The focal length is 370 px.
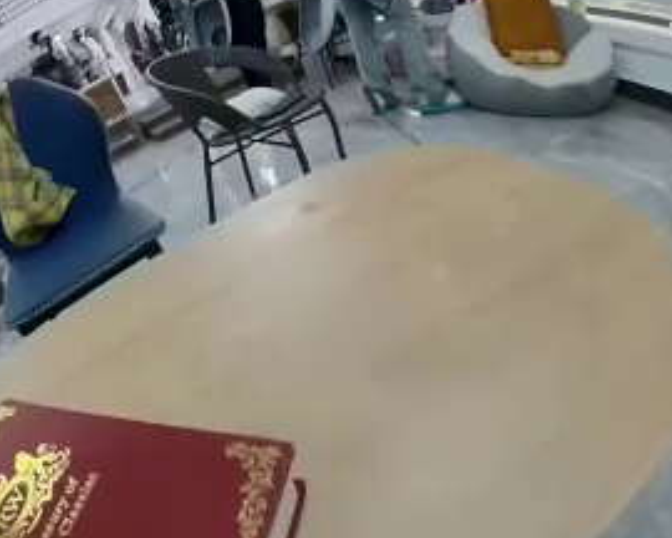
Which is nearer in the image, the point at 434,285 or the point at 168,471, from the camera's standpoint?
the point at 168,471

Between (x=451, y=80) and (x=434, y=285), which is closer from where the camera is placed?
(x=434, y=285)

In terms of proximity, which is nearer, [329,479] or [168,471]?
[168,471]

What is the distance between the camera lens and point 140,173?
2.569m

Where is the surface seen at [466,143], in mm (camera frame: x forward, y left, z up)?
(1693, -550, 519)

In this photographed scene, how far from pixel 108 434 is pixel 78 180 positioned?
847 millimetres

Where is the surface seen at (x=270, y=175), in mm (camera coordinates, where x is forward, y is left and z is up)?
(1790, 283, 434)

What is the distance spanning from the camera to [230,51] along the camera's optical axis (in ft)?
4.381

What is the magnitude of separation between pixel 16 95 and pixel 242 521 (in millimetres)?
1014

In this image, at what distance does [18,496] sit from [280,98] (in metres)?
1.333

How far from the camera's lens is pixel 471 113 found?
197.1cm

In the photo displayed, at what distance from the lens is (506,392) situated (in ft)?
0.789

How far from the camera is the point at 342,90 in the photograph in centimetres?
280.8

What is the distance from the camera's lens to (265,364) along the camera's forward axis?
0.944ft

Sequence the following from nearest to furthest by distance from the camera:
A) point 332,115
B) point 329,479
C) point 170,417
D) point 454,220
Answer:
point 329,479
point 170,417
point 454,220
point 332,115

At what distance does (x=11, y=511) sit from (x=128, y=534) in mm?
94

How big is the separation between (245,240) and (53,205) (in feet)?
2.038

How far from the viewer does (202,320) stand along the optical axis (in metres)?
0.346

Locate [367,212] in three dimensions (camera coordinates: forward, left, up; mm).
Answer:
(445, -34, 61)

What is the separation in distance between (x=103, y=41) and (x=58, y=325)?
467.7 centimetres

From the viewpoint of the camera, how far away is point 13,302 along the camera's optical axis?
55.2 cm

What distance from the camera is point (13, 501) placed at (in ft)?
0.450

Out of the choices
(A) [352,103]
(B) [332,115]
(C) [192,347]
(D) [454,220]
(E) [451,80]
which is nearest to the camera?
(C) [192,347]
